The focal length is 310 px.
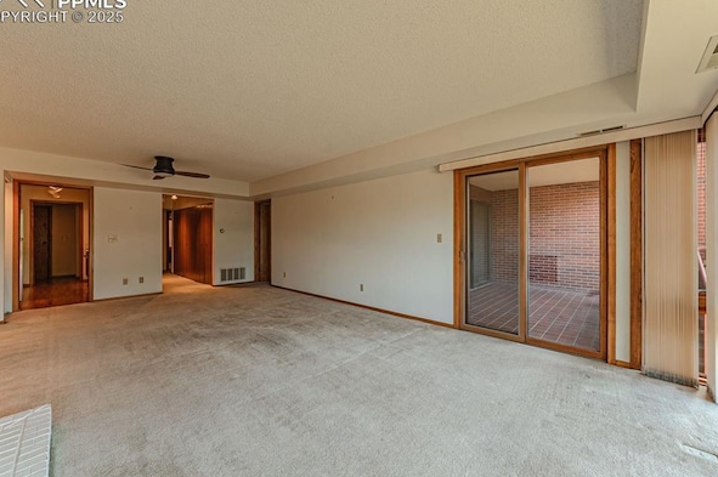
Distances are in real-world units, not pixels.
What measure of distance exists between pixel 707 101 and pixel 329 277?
5.36 metres

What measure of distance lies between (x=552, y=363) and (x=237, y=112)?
409cm

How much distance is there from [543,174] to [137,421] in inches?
223

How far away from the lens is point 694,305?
2.54 m

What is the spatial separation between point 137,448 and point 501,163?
4181mm

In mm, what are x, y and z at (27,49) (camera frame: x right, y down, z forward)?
(-2274, -1299, 2157)

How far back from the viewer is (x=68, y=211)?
939 cm

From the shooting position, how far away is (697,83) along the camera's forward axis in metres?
2.02

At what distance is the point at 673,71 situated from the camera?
1897 mm

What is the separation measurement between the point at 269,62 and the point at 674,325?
3985 mm

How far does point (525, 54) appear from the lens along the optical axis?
87.4 inches

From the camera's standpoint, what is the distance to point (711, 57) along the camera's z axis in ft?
5.70

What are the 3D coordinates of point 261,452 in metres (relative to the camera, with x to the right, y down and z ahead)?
(-0.55, 1.22, 1.77)

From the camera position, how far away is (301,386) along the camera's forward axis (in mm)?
2541

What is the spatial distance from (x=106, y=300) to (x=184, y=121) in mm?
4603

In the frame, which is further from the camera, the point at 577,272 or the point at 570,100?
the point at 577,272

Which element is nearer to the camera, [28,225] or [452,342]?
[452,342]

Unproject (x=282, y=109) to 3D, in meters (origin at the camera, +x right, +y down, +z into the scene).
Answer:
(-0.80, -1.34, 3.25)

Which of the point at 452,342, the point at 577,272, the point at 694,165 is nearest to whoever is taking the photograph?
the point at 694,165

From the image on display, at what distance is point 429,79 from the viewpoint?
2606 mm

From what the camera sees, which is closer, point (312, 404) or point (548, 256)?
point (312, 404)

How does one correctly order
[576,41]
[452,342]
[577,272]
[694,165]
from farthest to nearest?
[577,272] > [452,342] > [694,165] > [576,41]

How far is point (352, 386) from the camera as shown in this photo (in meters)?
2.53
